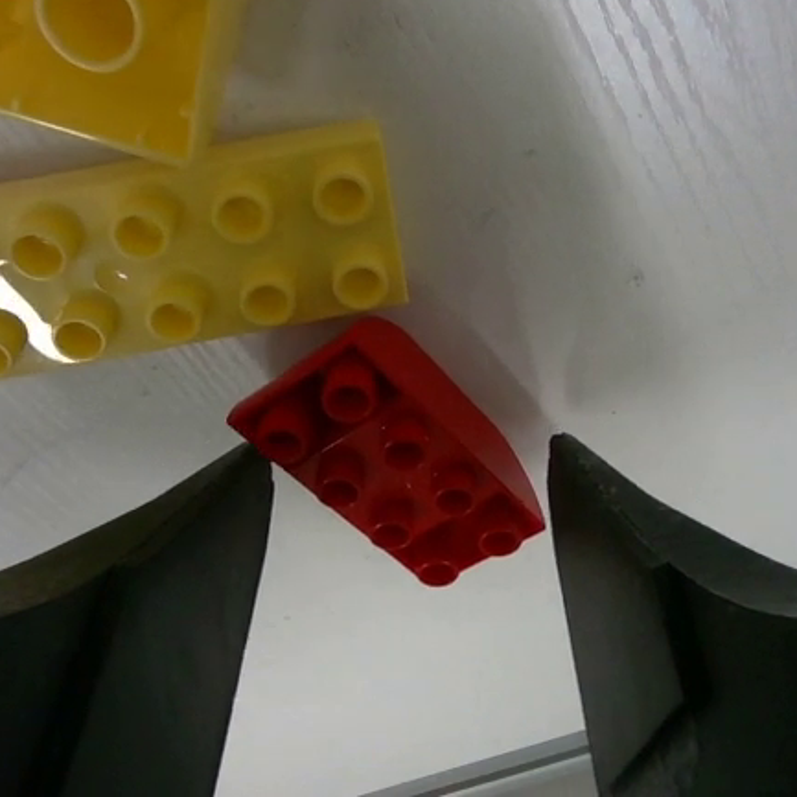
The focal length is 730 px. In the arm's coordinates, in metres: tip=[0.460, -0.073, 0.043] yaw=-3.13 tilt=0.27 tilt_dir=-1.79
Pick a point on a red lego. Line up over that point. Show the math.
Red lego: at (367, 420)
Spot straight below the gripper: (409, 454)
Gap right in the picture ≈ -0.008 m
Gap up in the picture ≈ 0.015 m
Picture right, in the arm's axes = (cos(yaw), sin(yaw)) = (cos(-3.13), sin(-3.13)) = (-1.000, -0.012)
Picture up, in the arm's axes = (-sin(yaw), cos(yaw)) = (0.012, -1.000)
Move = gap right * picture right + gap up * picture up = -0.008 * (-1.000, -0.012) + 0.015 * (0.012, -1.000) = (0.008, -0.015) m
New position = tip + move = (0.460, -0.073) + (0.008, -0.015) = (0.468, -0.088) m
Length of the move = sqrt(0.008^2 + (-0.015)^2) = 0.017 m
Lined up already (within 0.02 m)? 0.017 < 0.02, so yes
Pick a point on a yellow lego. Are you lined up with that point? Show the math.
Yellow lego: at (8, 280)
Spot straight below the gripper: (409, 454)
Gap right in the picture ≈ -0.064 m
Gap up in the picture ≈ 0.045 m
Picture right, in the arm's axes = (cos(yaw), sin(yaw)) = (cos(-3.13), sin(-3.13)) = (-1.000, -0.012)
Picture up, in the arm's axes = (-sin(yaw), cos(yaw)) = (0.012, -1.000)
Move = gap right * picture right + gap up * picture up = -0.064 * (-1.000, -0.012) + 0.045 * (0.012, -1.000) = (0.065, -0.044) m
New position = tip + move = (0.460, -0.073) + (0.065, -0.044) = (0.525, -0.117) m
Length of the move = sqrt(0.065^2 + (-0.044)^2) = 0.078 m
Lined up (within 0.02 m)? 0.078 >= 0.02, so no
